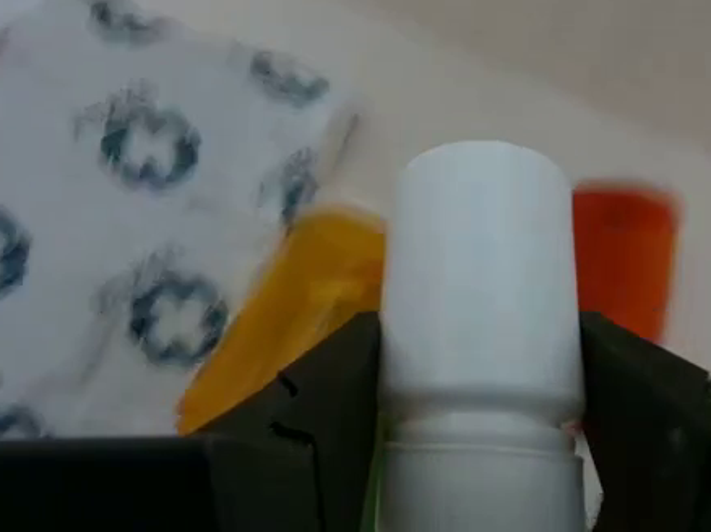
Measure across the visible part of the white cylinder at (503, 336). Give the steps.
Real size ≈ 3.4 cm
Endpoints: (383, 336), (580, 336)
Apparent size = 580 − 383 = 197 px
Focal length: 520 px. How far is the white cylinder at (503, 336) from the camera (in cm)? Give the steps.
Depth = focal length × real size / apparent size = 520 × 3.4 / 197 = 9.0 cm
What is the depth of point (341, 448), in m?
0.07
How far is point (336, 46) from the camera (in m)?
0.20
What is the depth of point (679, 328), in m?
0.19
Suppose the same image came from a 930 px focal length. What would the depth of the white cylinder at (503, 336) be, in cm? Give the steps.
Depth = focal length × real size / apparent size = 930 × 3.4 / 197 = 16.1 cm
